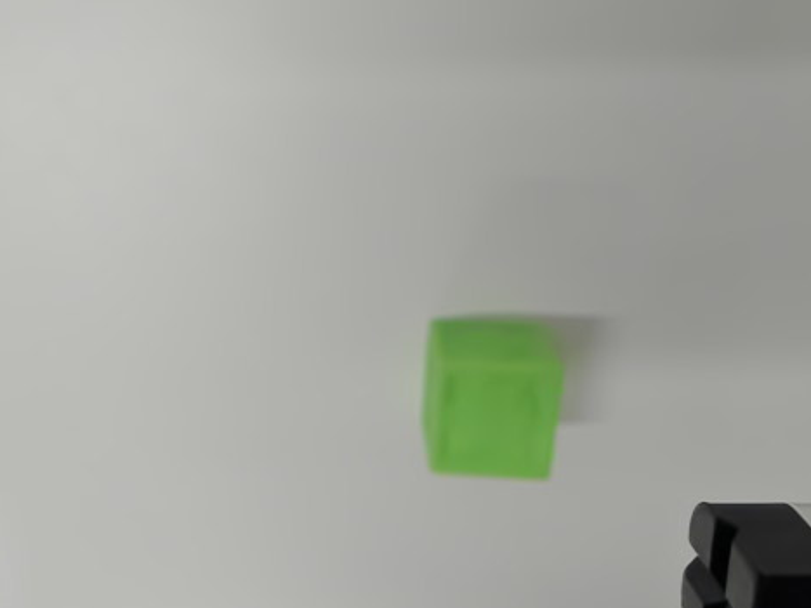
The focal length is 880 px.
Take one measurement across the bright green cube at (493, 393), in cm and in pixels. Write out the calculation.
True size ≈ 7.5 cm
Edges: (493, 318), (493, 476)
Apparent size = 476 - 318 = 158 px
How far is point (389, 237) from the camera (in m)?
0.410
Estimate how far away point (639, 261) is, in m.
0.413
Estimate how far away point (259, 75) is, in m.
0.387
